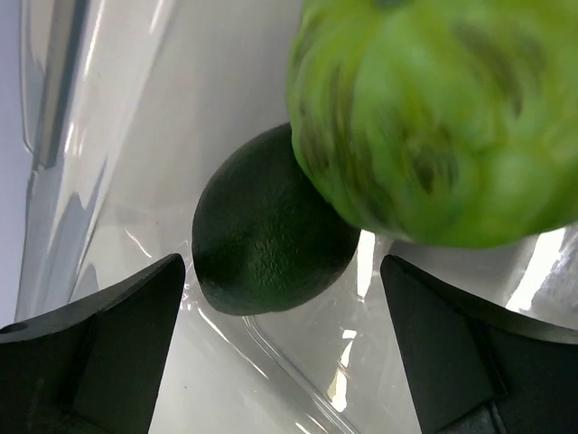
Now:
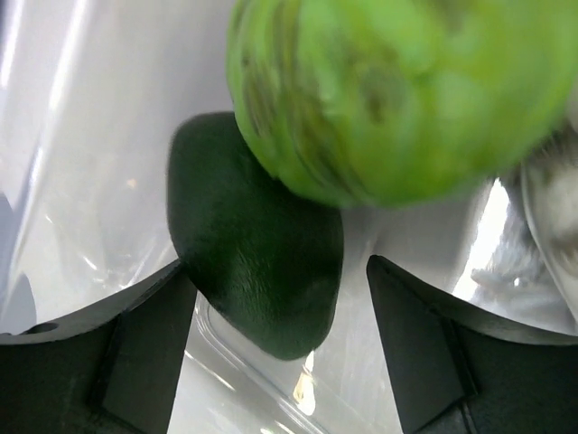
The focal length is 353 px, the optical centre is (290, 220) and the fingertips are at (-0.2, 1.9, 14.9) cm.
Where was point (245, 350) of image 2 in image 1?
[282, 343]
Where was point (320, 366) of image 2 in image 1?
[356, 365]
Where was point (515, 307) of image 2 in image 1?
out of view
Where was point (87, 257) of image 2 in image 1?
[144, 248]
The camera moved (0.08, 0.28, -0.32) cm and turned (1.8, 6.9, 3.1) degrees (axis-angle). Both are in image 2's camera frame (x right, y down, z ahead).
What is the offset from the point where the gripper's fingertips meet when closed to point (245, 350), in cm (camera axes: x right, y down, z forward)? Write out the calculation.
Match in image 1: (282, 343)
Lens distortion: small
Without the rotation = (282, 343) rotated by (-1.8, -6.9, -3.1) degrees = (246, 358)
Shift in y = 358 − 350 = 8 px, too small to triangulate
Depth by eye ≈ 20.6 cm
Right of the camera = (x − centre x) × depth / focal length = (245 − 290) × 20.6 / 353 = -2.6 cm
Down from the camera = (y − centre y) × depth / focal length = (350 − 220) × 20.6 / 353 = 7.6 cm
From the fingertips = (right, down, depth) − fingertips = (-2.6, 7.6, 20.6) − (-0.2, 1.9, 14.9) = (-2.4, 5.7, 5.7) cm
Between the fingers? no
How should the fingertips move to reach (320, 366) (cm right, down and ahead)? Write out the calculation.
Match in image 1: (356, 365)
Lens distortion: small
Without the rotation = (356, 365) rotated by (-1.8, -6.9, -3.1) degrees = (321, 373)
Shift in y = 373 − 366 = 7 px, too small to triangulate
Depth by eye ≈ 19.1 cm
Right of the camera = (x − centre x) × depth / focal length = (320 − 290) × 19.1 / 353 = 1.6 cm
Down from the camera = (y − centre y) × depth / focal length = (366 − 220) × 19.1 / 353 = 7.9 cm
From the fingertips = (right, down, depth) − fingertips = (1.6, 7.9, 19.1) − (-0.2, 1.9, 14.9) = (1.8, 6.0, 4.2) cm
Between the fingers? no
